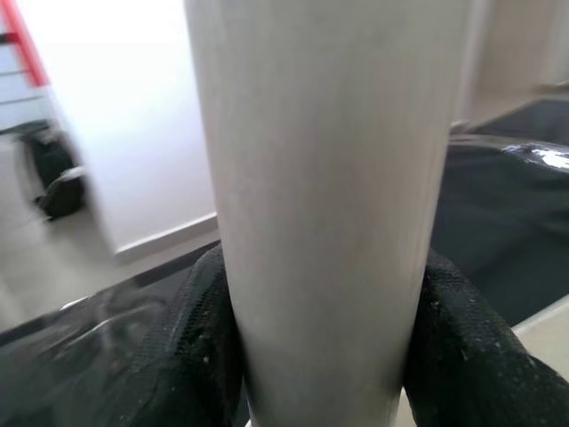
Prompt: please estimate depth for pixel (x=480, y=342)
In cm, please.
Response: 5.8 centimetres

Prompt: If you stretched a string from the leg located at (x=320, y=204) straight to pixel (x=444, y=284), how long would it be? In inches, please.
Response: 1.3 inches

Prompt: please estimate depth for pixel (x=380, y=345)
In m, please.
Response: 0.060 metres

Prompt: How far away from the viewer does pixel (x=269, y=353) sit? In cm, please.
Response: 6.3 centimetres

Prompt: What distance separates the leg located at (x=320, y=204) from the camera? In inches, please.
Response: 2.0 inches

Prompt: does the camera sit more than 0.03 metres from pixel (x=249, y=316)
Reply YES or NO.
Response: YES

